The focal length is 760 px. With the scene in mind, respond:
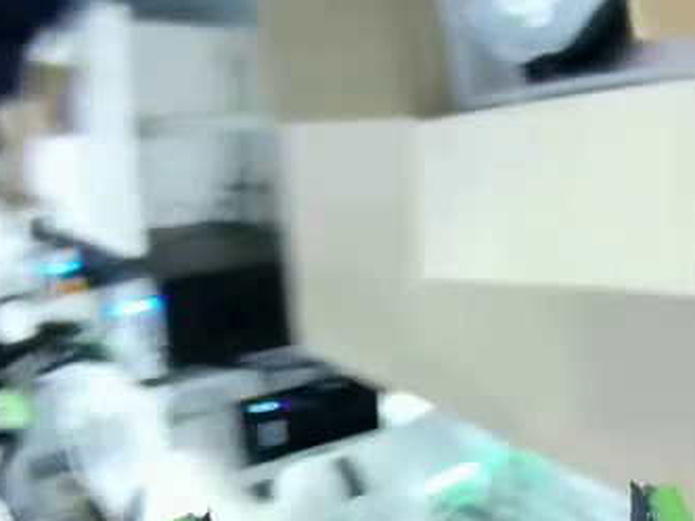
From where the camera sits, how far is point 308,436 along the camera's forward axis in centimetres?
209.7

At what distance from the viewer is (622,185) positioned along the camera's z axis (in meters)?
0.439

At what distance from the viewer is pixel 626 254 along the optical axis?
17.44 inches

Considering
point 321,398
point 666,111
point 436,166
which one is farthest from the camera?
point 321,398

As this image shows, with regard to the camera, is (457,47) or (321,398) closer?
(457,47)

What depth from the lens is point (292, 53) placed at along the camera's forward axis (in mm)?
580

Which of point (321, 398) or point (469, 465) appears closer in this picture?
point (469, 465)

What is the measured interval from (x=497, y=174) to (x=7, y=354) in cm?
42.6

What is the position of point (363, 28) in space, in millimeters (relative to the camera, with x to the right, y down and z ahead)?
(11, -189, 599)

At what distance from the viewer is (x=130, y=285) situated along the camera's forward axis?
1.849m

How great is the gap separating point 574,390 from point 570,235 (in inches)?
7.70

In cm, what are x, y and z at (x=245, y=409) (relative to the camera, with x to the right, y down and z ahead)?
(-29.5, 42.4, 215.6)

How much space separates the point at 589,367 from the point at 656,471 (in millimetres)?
104

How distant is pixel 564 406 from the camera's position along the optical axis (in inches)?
24.94

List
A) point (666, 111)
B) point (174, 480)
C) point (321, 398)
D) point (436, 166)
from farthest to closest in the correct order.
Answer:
point (321, 398), point (174, 480), point (436, 166), point (666, 111)

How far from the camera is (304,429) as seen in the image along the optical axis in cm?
211.4

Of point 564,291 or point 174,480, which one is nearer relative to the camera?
point 564,291

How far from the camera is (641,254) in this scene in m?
0.433

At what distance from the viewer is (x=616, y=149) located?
441 mm

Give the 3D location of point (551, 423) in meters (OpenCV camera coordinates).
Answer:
(0.181, 0.143, 0.648)

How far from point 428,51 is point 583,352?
0.923ft

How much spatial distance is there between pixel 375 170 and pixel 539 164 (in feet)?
1.112

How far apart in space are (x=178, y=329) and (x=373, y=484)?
1.024 m
